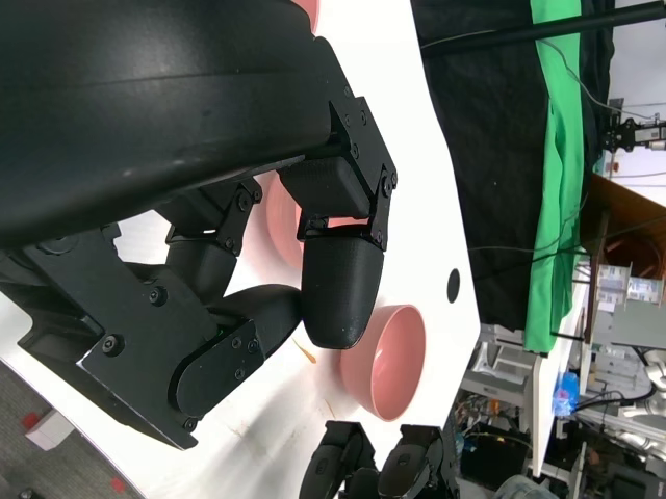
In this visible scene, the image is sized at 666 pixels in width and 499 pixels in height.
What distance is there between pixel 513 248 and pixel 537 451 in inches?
33.08

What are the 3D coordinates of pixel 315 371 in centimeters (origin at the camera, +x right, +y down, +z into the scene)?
(-2.2, 11.9, 40.0)

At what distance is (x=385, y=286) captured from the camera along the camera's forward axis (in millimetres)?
496

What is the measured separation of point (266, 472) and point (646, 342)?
3.942 feet

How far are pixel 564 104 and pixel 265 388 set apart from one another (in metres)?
0.72

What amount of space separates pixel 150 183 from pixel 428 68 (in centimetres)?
80.9

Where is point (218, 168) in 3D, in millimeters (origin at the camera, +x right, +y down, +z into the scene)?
(-22, -15, 74)

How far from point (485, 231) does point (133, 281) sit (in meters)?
0.90

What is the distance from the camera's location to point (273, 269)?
34.0cm

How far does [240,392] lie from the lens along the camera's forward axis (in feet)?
1.06

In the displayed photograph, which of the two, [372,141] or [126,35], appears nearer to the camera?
[126,35]

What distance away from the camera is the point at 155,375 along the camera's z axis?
0.08m

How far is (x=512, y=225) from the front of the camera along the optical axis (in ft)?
2.84

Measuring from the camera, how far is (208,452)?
30.0cm

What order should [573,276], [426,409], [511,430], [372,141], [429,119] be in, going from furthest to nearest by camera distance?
[511,430] > [573,276] > [426,409] > [429,119] > [372,141]

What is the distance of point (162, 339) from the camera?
8.6cm

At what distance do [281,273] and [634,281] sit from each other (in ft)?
2.79

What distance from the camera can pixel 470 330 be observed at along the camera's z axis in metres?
0.77

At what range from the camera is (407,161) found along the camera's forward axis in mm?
513

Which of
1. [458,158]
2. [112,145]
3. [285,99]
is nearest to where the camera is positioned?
[112,145]

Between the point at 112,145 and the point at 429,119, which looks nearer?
the point at 112,145

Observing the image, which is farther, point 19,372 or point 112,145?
point 19,372

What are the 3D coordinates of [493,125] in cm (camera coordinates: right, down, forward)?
(29.2, -23.5, 77.4)
